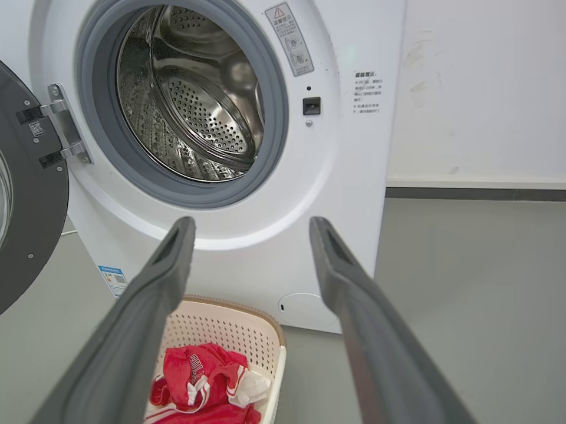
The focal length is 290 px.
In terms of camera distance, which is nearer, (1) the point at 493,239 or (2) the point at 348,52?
(2) the point at 348,52

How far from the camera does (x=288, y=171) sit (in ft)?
1.46

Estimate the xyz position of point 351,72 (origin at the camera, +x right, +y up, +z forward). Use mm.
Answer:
(76, 159, 339)

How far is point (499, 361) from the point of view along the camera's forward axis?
1.931 ft

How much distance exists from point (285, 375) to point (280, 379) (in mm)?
198

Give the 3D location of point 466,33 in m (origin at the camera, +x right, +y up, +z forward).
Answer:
(0.475, 0.467, 0.791)

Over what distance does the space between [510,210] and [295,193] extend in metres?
0.86

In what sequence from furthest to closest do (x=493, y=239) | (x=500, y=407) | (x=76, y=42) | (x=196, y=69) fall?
1. (x=493, y=239)
2. (x=196, y=69)
3. (x=500, y=407)
4. (x=76, y=42)

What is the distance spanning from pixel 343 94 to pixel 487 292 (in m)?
0.64

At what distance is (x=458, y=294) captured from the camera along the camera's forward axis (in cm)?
72.6

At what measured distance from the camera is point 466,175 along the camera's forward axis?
1.00 meters

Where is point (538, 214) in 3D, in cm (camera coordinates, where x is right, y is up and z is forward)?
(77.0, -0.8, 94.9)

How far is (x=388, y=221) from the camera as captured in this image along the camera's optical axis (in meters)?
0.97

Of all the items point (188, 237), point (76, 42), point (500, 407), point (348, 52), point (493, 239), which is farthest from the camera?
point (493, 239)

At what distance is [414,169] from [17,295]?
109.2 cm

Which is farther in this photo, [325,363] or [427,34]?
[427,34]

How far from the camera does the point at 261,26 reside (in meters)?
0.34

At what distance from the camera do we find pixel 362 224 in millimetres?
452

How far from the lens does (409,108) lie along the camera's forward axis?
0.91 m

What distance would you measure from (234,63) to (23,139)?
0.51 meters

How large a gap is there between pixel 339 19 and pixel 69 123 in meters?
0.46

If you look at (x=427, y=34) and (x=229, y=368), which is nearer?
(x=229, y=368)

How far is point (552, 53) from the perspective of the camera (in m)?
0.79
